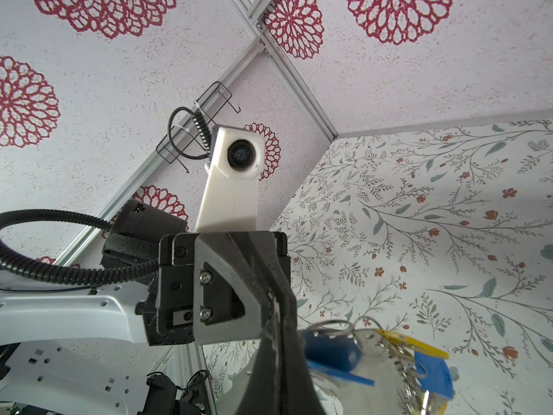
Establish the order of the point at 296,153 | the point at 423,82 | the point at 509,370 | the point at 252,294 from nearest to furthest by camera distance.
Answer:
the point at 252,294, the point at 509,370, the point at 423,82, the point at 296,153

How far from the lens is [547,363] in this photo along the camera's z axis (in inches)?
8.69

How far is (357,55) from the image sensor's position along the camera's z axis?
0.535 meters

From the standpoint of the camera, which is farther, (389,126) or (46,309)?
(389,126)

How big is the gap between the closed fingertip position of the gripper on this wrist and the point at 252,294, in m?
0.021

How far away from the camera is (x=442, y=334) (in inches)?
11.38

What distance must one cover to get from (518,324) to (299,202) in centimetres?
51.2

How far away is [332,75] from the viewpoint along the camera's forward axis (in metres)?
0.636

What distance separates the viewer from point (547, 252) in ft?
0.865

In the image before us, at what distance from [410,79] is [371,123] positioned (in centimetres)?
18.7

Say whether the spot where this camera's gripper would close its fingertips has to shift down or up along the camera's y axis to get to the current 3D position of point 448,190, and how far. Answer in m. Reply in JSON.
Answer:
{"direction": "up", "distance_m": 0.076}

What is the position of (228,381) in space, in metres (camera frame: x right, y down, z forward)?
(-0.097, 0.332, 0.484)

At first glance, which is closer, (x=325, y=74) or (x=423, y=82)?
(x=423, y=82)

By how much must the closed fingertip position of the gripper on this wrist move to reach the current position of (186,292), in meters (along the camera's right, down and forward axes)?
(-0.063, 0.007, 0.069)

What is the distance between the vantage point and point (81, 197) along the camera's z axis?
1.864 feet

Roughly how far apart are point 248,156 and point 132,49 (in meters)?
0.598

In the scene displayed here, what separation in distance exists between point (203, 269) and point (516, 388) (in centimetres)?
31.9

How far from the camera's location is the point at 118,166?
1.937 feet

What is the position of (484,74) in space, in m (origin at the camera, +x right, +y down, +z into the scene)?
(0.371, -0.223, 0.399)

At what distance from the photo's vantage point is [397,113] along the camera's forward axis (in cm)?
58.6

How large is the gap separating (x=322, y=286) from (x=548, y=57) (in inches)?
19.29

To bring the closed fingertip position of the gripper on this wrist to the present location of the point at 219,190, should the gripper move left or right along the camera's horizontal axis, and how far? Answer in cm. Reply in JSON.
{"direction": "left", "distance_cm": 4.4}

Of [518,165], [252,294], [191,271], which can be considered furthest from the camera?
[518,165]

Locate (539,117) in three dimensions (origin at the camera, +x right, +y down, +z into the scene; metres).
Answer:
(0.422, -0.136, 0.358)

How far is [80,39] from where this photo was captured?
51.4cm

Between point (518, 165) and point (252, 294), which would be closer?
point (252, 294)

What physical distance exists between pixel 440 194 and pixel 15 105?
85.6 cm
